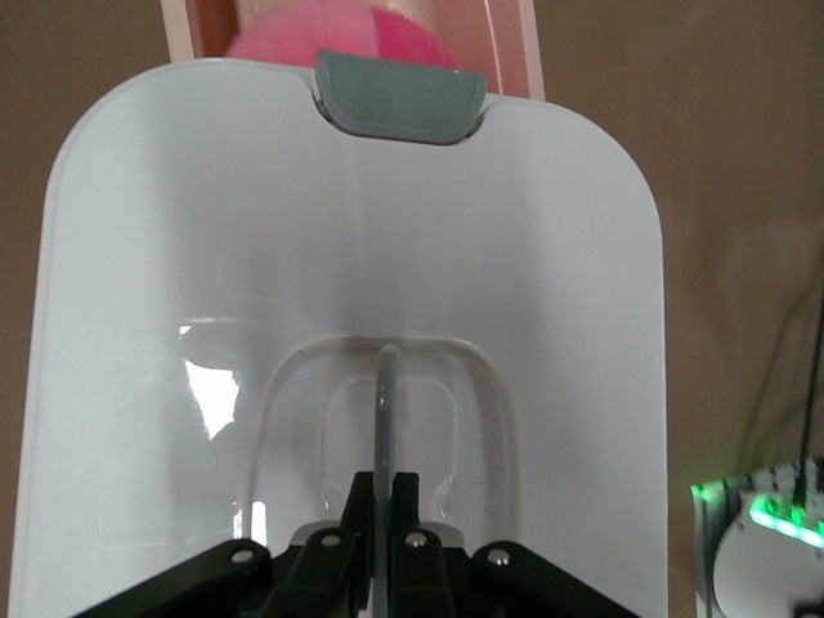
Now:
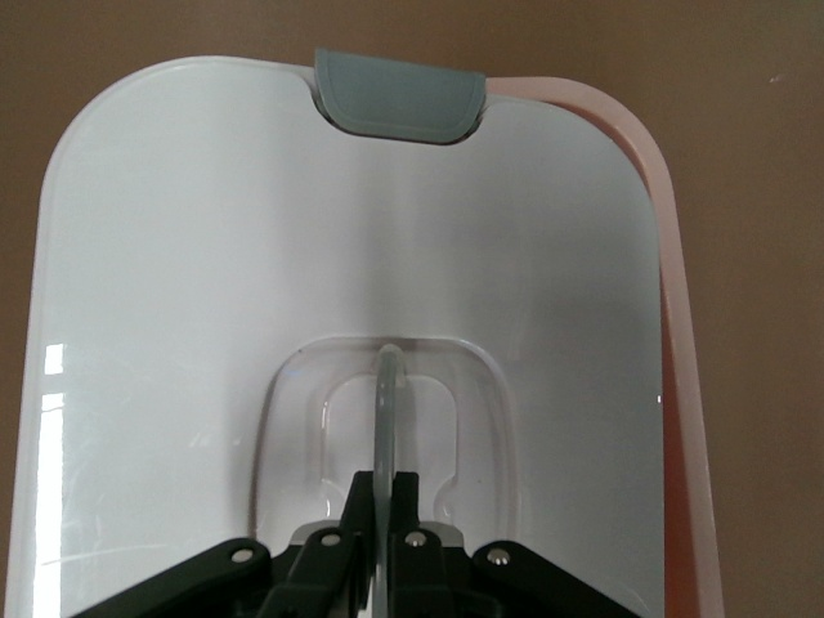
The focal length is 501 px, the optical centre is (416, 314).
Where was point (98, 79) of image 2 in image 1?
out of view
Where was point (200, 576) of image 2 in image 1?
on the gripper
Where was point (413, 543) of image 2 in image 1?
on the gripper
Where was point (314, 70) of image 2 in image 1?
moved
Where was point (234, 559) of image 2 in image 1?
on the gripper
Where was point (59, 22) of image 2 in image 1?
out of view
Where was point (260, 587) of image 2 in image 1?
on the gripper
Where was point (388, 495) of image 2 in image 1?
on the gripper
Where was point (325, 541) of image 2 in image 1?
on the gripper
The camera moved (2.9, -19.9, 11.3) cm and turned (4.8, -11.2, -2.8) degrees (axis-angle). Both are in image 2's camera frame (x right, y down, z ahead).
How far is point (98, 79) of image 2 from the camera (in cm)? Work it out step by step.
Same point in image 1: out of view, so can't triangulate
Estimated depth ≈ 33.9 cm
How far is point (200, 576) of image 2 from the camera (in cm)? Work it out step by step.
Same point in image 1: it moves with the camera, so can't triangulate
Estimated depth ≈ 10.2 cm
